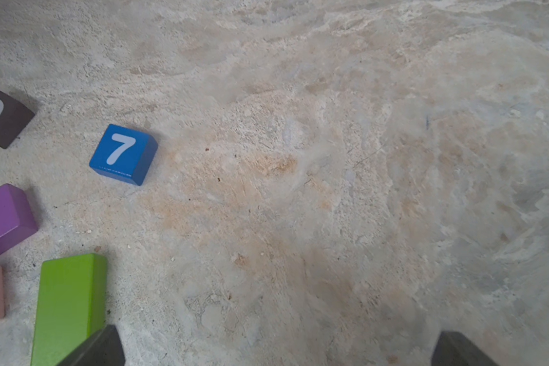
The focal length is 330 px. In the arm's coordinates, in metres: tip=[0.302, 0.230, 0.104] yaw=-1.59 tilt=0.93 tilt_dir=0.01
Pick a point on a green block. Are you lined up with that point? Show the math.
Green block: at (70, 302)
Going straight down, the gripper lands at: (284, 339)
Offset right in the image ≈ -0.114 m
Offset up in the image ≈ 0.015 m
Image right, in the arm's axes = (cos(yaw), sin(yaw)) = (cos(-1.59), sin(-1.59)) = (-0.019, -1.000)
Image up, in the arm's axes = (-sin(yaw), cos(yaw)) = (1.000, -0.019)
Move = offset right × image right + offset up × image up = -0.114 × (-0.019, -1.000) + 0.015 × (1.000, -0.019) = (0.017, 0.114) m
Target = tip + move = (0.302, 0.230) + (0.017, 0.114) = (0.319, 0.344) m
Distance to move = √(0.017² + 0.114²) = 0.115 m
Lined up (within 0.02 m)? 0.115 ≥ 0.02, so no
